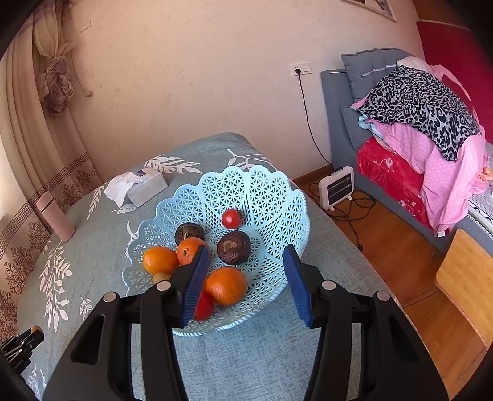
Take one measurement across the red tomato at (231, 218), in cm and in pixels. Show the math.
Real size ≈ 2.6 cm
Endpoints: (221, 221), (240, 216)
Size in the image = √((240 − 221)² + (221 − 216)²) = 20 px
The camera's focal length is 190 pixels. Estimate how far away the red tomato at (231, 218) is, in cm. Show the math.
Distance from the camera = focal length × real size / size in the image = 190 × 2.6 / 20 = 24.7 cm
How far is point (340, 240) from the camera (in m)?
0.186
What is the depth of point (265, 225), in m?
0.225
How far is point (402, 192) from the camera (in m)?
0.834
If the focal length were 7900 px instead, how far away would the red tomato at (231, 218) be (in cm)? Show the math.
Distance from the camera = focal length × real size / size in the image = 7900 × 2.6 / 20 = 1027.0 cm
